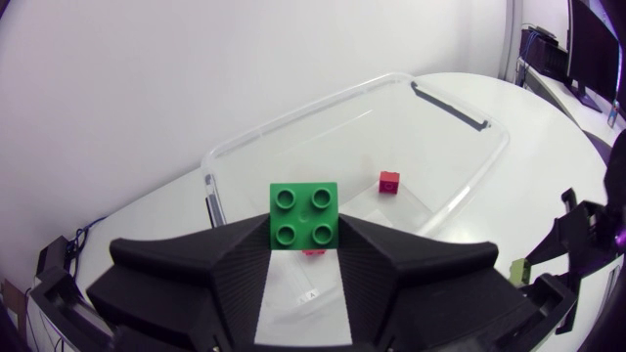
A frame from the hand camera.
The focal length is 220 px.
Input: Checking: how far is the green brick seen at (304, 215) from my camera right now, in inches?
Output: Its depth is about 3.9in.
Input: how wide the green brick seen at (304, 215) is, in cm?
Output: Somewhere near 3.1cm.
